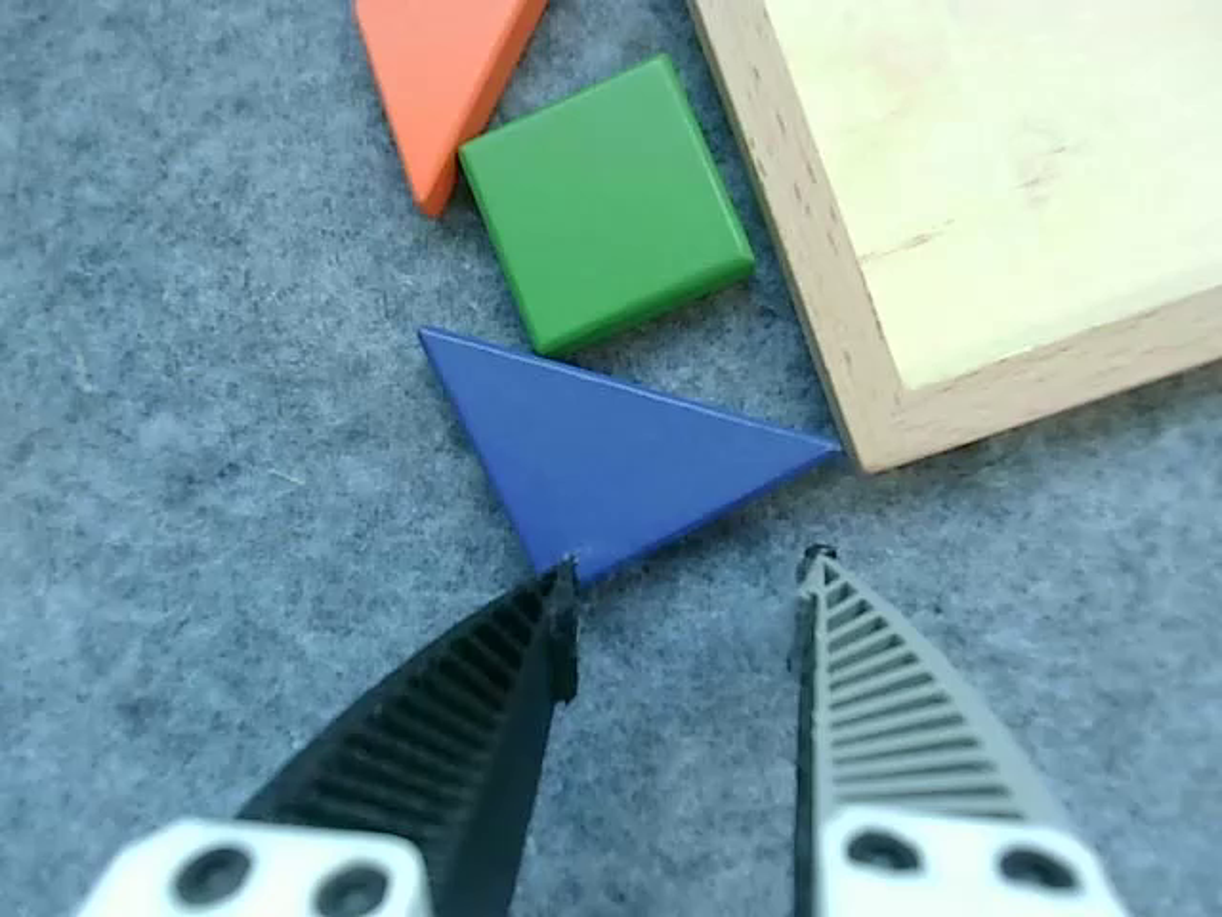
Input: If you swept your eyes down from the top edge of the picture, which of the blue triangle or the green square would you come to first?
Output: the green square
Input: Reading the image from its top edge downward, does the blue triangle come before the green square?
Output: no
